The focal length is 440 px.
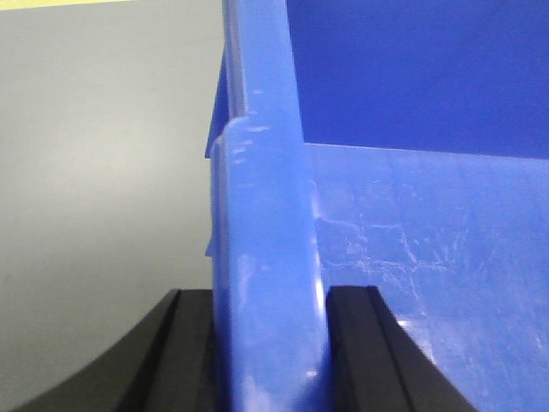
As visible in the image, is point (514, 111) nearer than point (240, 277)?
No

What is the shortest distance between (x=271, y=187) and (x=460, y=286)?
9.82 inches

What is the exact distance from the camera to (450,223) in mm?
325

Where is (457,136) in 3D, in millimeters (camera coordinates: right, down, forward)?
(134, -51, 327)

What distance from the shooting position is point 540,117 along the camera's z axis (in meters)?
0.317

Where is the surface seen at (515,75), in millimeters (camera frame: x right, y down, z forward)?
(145, -79, 268)

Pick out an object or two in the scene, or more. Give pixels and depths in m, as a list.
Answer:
- blue bin (418, 72): 0.252 m

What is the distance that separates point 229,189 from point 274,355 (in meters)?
0.035

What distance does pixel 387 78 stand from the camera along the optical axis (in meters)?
0.256

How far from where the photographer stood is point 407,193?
33.0cm

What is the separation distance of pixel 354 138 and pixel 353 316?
9.72 inches

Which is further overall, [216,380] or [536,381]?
[536,381]

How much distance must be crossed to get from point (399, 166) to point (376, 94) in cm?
8.2

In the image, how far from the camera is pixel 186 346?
0.088m

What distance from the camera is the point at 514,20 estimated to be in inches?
9.00

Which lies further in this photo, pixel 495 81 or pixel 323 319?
pixel 495 81

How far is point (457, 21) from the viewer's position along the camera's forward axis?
8.96 inches

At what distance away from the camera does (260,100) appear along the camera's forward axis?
0.106m
